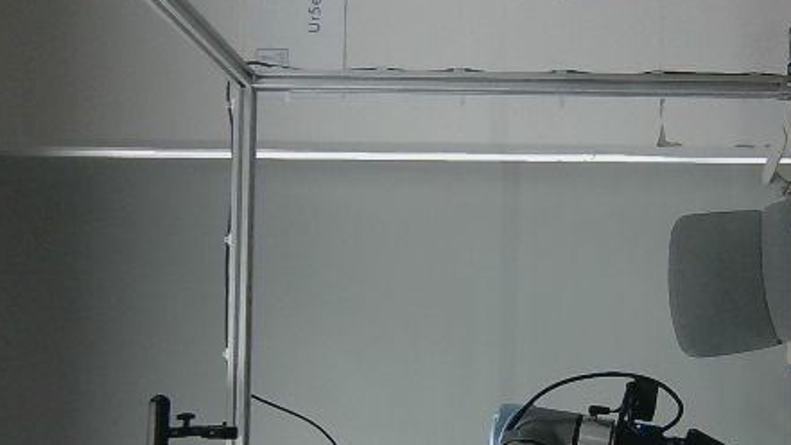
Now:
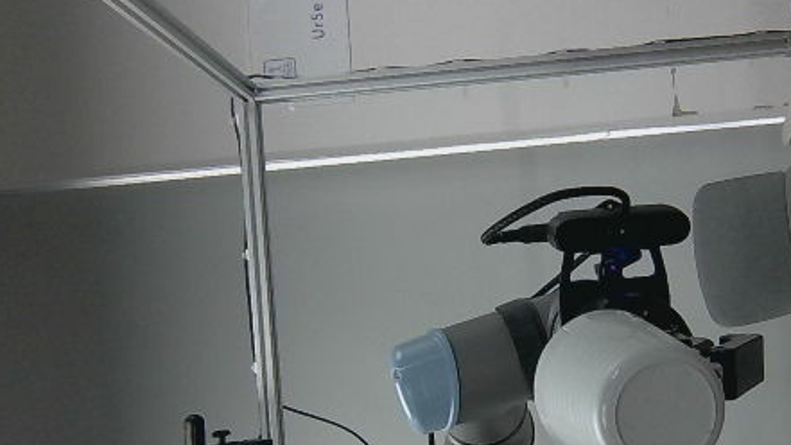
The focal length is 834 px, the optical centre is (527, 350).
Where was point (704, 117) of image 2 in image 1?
[687, 150]
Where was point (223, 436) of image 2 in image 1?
[187, 420]
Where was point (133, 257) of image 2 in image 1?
[104, 231]
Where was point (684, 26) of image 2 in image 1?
[677, 59]
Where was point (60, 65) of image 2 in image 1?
[48, 30]
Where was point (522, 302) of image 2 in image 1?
moved
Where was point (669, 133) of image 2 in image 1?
[652, 162]
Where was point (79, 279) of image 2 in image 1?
[46, 248]
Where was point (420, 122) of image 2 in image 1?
[409, 126]
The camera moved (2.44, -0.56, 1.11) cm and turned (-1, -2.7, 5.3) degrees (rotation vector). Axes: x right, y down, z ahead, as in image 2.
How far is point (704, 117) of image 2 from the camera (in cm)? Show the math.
In image 1: (687, 150)
Lens distortion: small
Corrected for the turn = (687, 150) rotated by (1, 2.7, -5.3) degrees = (709, 117)
Disparity in x = 709 − 704 = 5 px, too small to triangulate
Depth by eye ≈ 259.7 cm
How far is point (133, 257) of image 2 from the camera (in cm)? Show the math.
In image 1: (104, 231)
Lens distortion: small
Corrected for the turn = (104, 231) rotated by (1, 2.7, -5.3) degrees = (142, 256)
Disparity in x = 142 − 133 = 9 px, too small to triangulate
Depth by eye ≈ 275.7 cm
